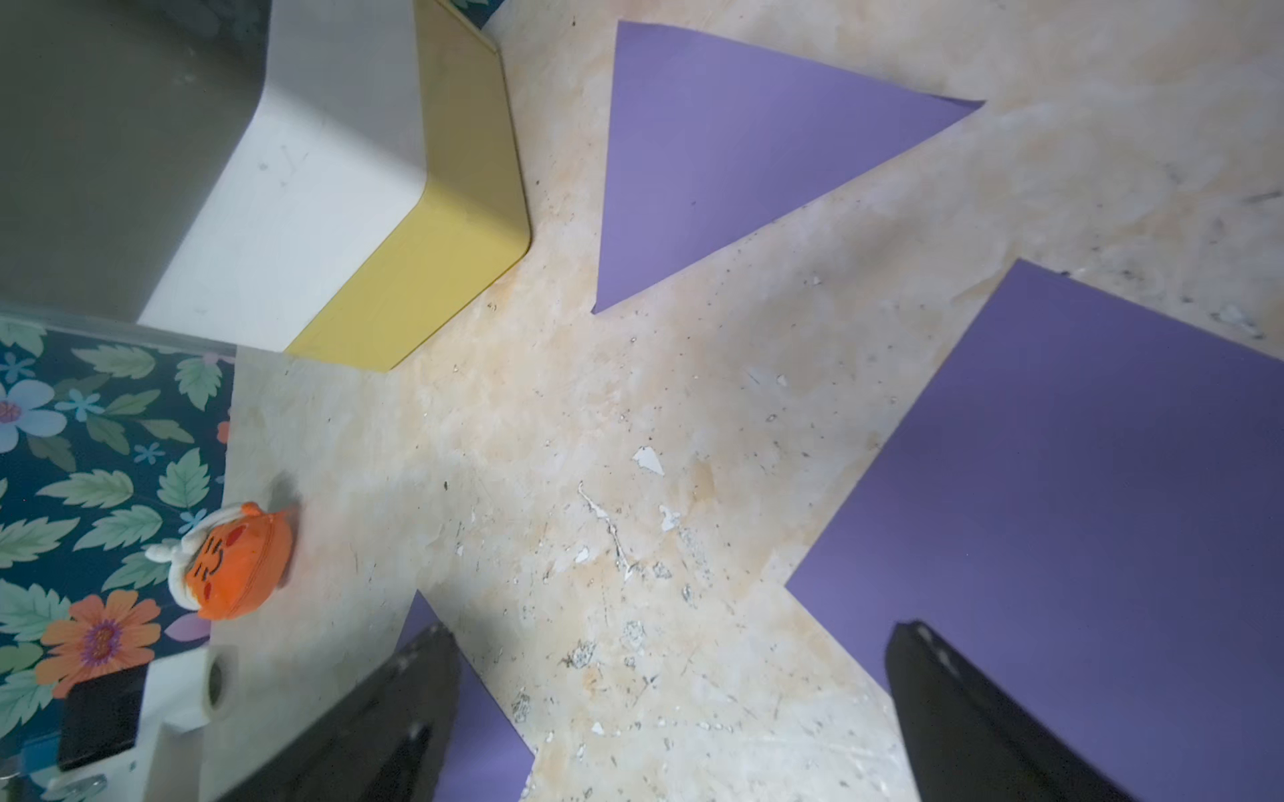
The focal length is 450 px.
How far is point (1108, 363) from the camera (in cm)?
14.3
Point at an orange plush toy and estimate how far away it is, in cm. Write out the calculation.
Pixel: (229, 558)
Edge pixels: (206, 517), (255, 608)
Span in pixels = sqrt((255 - 206)**2 + (608 - 517)**2) = 103 px
Physical span ~ 9.3 cm
Depth = focal length * physical span / span in pixels = 450 * 9.3 / 103 = 40.6 cm
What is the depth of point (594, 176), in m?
0.290
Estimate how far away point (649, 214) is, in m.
0.259
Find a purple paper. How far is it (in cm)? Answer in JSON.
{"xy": [1063, 510], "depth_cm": 14.3}
